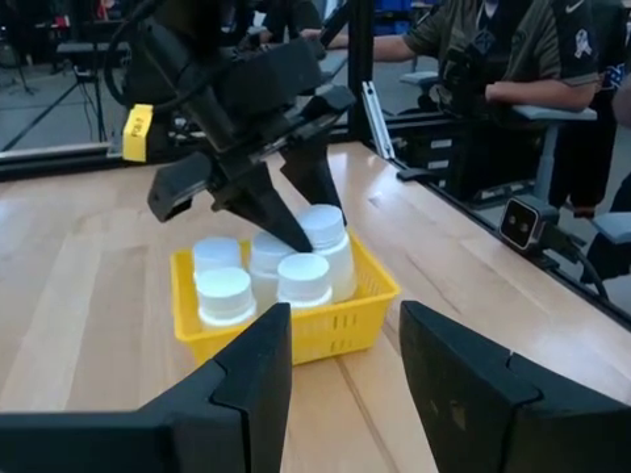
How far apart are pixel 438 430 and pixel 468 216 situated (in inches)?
18.23

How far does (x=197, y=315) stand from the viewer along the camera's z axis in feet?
0.960

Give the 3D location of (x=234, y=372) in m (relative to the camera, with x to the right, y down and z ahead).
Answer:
(-0.013, 0.022, 0.068)

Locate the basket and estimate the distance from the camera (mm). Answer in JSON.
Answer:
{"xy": [354, 313], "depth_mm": 280}

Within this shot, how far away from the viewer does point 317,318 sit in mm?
274

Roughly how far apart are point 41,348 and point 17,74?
4006 mm

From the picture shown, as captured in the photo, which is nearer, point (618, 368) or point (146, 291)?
point (618, 368)

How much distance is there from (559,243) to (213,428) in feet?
1.418

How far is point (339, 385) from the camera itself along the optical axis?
0.946 feet

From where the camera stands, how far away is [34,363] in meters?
0.307

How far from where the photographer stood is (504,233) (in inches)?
17.83

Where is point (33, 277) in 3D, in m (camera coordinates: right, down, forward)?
(-0.277, 0.041, 0.406)

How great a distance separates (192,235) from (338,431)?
0.292 metres

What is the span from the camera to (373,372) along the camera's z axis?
0.981 ft

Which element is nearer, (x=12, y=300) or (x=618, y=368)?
(x=618, y=368)

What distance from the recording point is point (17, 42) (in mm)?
3287

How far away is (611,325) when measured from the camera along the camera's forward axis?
33.9 centimetres
